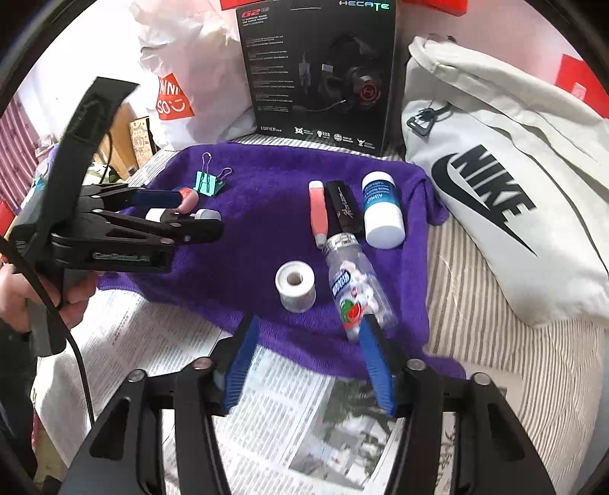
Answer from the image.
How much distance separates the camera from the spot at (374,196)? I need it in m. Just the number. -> 0.206
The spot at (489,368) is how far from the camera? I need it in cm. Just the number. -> 14.1
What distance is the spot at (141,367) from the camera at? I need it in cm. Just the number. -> 16.3
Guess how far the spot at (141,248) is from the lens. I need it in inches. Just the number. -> 4.2
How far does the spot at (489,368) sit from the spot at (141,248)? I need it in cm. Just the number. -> 27.1
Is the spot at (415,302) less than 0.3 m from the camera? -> yes
